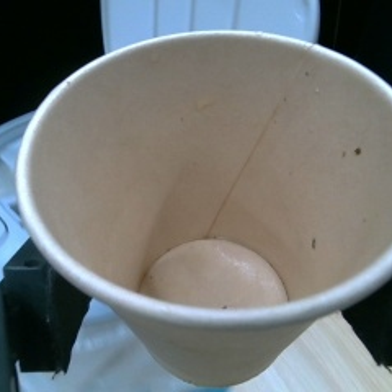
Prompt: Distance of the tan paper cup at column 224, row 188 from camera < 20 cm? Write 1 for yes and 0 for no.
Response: 1

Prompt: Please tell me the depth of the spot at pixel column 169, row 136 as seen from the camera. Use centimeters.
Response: 10.1 cm

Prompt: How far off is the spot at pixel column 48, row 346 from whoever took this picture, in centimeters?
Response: 7.0 cm

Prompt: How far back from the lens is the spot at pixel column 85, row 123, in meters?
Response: 0.079 m

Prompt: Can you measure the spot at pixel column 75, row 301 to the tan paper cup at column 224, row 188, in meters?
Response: 0.068 m

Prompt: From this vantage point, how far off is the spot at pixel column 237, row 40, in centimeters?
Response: 8.6 cm

